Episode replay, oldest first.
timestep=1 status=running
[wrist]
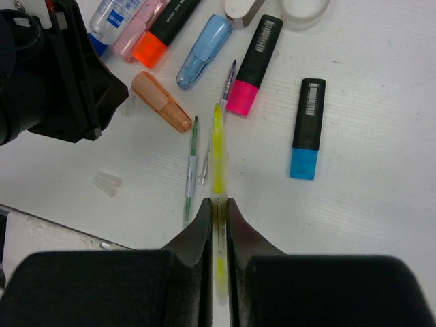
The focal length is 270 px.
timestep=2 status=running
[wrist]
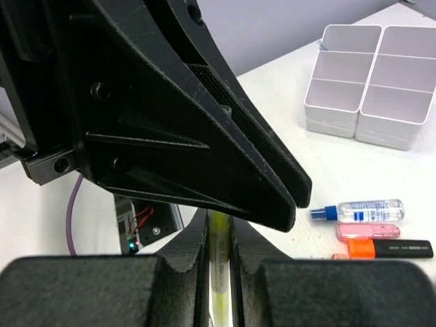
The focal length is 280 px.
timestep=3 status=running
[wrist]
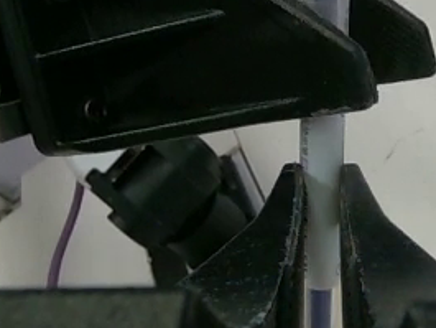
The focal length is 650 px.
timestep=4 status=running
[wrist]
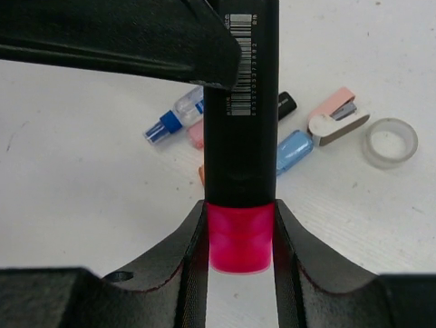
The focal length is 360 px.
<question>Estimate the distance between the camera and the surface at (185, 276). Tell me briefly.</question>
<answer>About 7.7 cm.</answer>
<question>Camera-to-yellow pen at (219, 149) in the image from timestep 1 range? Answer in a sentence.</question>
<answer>That's 13.0 cm.</answer>
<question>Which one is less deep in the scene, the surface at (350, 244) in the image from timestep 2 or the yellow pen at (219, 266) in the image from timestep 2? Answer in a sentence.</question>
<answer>That's the yellow pen at (219, 266) in the image from timestep 2.</answer>
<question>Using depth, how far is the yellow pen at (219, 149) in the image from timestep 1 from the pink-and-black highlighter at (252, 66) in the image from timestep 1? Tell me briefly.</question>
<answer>Approximately 18.0 cm.</answer>
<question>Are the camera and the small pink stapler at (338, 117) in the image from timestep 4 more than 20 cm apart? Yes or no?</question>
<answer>yes</answer>
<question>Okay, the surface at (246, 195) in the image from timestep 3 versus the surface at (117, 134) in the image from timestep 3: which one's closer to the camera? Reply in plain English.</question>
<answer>The surface at (117, 134) in the image from timestep 3, I think.</answer>
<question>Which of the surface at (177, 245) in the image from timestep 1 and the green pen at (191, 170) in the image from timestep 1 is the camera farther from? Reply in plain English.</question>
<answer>Probably the green pen at (191, 170) in the image from timestep 1.</answer>
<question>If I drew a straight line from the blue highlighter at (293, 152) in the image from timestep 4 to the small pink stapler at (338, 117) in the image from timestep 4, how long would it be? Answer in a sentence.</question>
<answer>It comes to 5.8 cm.</answer>
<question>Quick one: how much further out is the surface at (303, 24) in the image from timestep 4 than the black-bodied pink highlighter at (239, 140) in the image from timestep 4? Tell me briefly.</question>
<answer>30.5 cm behind.</answer>
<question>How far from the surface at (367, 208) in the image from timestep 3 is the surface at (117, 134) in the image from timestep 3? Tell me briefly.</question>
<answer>7.0 cm</answer>
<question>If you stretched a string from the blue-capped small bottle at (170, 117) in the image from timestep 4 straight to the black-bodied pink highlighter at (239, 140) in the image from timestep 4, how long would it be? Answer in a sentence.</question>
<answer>It's about 27.7 cm.</answer>
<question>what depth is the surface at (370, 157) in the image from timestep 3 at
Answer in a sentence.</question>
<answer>The surface at (370, 157) in the image from timestep 3 sits about 56.2 cm away.</answer>
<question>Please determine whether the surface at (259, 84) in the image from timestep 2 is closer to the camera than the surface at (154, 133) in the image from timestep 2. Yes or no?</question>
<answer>no</answer>
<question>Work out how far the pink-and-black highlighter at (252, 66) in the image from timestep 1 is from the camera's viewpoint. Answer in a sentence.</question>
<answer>I'd estimate 27.7 cm.</answer>
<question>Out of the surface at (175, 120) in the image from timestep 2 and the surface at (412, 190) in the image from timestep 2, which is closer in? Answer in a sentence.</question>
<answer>The surface at (175, 120) in the image from timestep 2 is closest.</answer>
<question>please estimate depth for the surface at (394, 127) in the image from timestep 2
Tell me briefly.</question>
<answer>43.6 cm, roughly.</answer>
